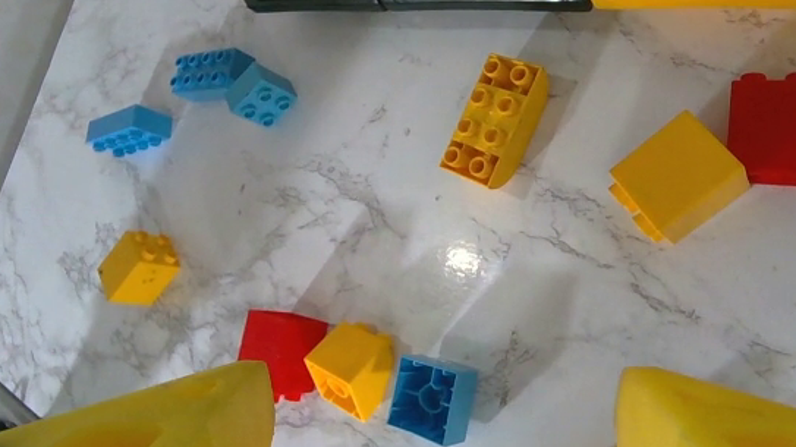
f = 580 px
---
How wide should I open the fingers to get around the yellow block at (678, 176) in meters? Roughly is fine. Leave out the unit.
0.04
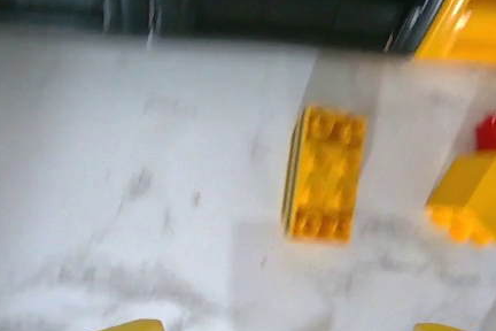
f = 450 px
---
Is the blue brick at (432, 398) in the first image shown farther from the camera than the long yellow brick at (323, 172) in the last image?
Yep
